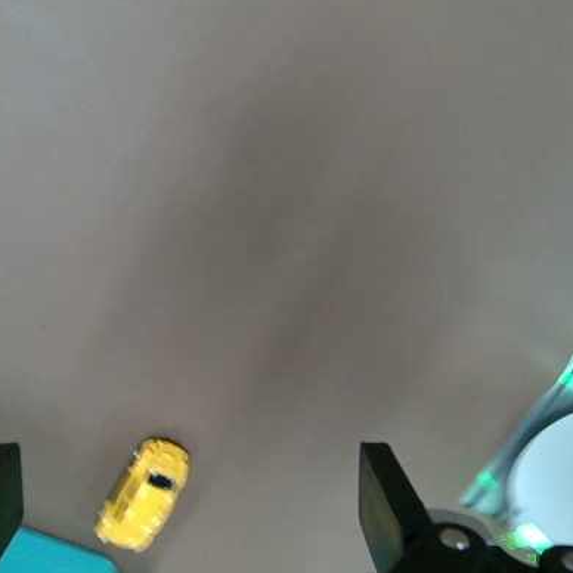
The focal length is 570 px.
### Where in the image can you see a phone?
I can't spot any phone.

